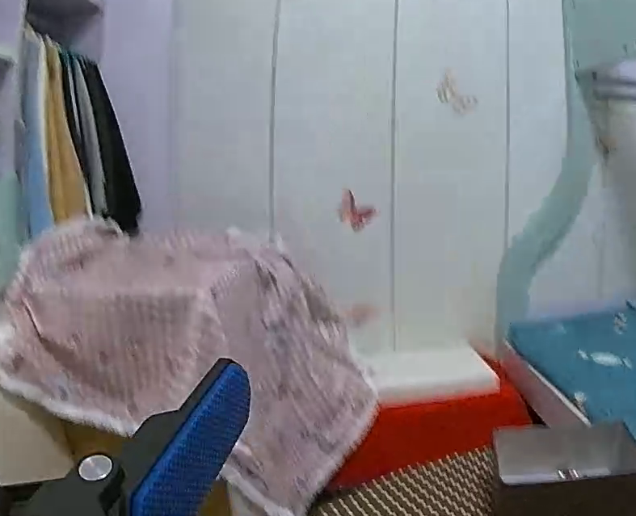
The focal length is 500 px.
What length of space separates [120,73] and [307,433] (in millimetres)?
1231

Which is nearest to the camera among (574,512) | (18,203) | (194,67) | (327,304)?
(574,512)

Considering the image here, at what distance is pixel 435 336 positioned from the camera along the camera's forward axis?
170.1cm

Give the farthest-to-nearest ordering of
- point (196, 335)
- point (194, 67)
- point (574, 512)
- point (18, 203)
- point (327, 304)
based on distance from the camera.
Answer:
1. point (194, 67)
2. point (327, 304)
3. point (18, 203)
4. point (196, 335)
5. point (574, 512)

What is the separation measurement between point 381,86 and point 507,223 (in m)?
0.64

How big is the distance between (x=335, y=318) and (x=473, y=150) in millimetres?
723

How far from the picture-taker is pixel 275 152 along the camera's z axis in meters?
1.59

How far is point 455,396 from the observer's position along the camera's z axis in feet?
4.59

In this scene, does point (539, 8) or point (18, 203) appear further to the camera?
point (539, 8)

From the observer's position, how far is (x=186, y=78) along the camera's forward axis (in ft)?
5.06

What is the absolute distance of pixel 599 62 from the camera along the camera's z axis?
4.253 ft

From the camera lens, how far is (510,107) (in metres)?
1.55

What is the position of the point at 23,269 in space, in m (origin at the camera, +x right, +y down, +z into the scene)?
(-0.658, 0.035, 0.950)

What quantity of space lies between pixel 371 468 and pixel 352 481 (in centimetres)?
7.2

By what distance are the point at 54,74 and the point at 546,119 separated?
61.32 inches

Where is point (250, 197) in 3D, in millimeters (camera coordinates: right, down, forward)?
(-226, -194, 1615)

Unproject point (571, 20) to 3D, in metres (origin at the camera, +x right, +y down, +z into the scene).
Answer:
(0.852, -0.841, 1.426)

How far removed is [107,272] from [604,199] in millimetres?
1635

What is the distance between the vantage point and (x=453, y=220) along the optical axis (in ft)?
5.33

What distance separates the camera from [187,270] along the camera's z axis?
1.03 meters

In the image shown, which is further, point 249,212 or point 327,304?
point 249,212

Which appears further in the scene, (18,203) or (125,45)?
(125,45)

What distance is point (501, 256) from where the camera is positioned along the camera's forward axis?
1643 millimetres
